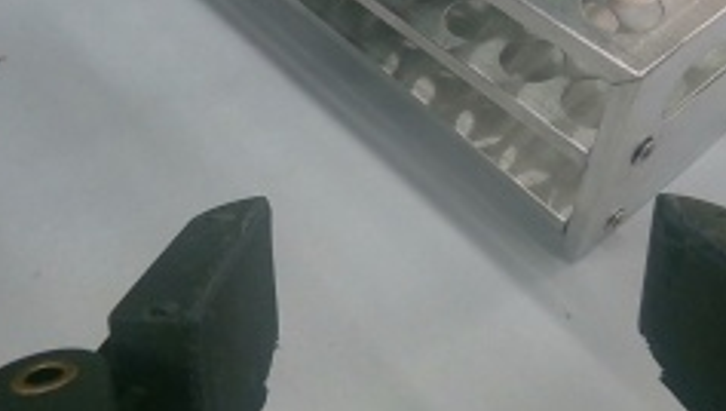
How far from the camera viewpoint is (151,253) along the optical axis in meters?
0.211

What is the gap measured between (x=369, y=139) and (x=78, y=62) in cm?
12.1

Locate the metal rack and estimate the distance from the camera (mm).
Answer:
(623, 84), 141 mm

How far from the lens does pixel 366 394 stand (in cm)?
17.8

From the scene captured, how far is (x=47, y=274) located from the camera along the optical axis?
0.209 meters

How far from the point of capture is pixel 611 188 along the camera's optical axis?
0.175 metres

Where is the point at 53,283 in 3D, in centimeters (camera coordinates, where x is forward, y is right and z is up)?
(20.7, -9.3, -2.4)

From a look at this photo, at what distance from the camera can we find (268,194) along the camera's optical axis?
22.2 cm

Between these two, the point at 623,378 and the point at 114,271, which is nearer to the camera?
the point at 623,378

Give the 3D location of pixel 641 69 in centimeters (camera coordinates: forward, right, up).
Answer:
(13.9, 5.9, 2.9)

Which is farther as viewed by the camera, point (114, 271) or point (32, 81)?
point (32, 81)

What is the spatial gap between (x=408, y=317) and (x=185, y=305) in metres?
0.122

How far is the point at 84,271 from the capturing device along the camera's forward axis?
0.209 m

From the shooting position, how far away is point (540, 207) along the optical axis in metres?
0.195

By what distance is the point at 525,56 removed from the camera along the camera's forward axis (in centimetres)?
18.6

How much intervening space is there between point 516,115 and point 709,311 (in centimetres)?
10.5

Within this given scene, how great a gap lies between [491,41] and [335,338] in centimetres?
9.6

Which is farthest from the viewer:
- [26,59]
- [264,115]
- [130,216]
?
[26,59]
